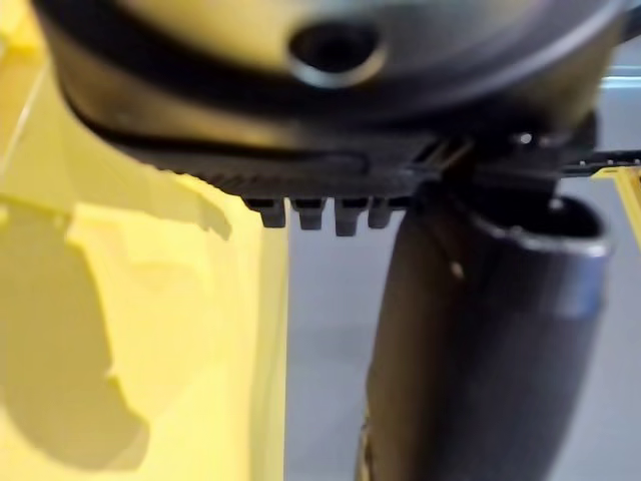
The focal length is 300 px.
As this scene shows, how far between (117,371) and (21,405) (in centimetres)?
4.1

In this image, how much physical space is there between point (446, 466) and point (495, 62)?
2.61 inches

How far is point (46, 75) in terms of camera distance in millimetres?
113

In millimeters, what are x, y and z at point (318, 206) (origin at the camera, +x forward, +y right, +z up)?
(106, -5, 18)

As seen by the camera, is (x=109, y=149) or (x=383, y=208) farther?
(x=109, y=149)

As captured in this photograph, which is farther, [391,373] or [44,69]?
[44,69]

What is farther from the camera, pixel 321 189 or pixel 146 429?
pixel 146 429

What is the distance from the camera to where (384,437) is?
0.06 metres

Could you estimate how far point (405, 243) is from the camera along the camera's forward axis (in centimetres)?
6.3

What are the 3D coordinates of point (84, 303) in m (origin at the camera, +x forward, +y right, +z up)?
(0.122, -0.102, -0.019)

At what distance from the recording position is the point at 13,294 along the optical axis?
0.10 metres

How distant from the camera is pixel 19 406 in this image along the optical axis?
0.09 metres

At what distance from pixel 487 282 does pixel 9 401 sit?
0.14m

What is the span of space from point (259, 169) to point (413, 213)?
0.03 metres

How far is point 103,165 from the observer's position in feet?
0.46

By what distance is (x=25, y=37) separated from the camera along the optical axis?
10.4 centimetres

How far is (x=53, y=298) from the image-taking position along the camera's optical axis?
10.9cm

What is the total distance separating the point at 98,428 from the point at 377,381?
125 mm

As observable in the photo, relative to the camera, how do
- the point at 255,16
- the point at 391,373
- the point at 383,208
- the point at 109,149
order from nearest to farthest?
the point at 255,16 → the point at 391,373 → the point at 383,208 → the point at 109,149

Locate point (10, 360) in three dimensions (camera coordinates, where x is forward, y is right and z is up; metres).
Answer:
(0.092, -0.103, -0.033)

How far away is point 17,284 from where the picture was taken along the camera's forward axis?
9.8 cm

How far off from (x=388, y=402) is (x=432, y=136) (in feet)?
0.17

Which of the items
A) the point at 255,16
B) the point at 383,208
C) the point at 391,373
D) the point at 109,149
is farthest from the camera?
the point at 109,149
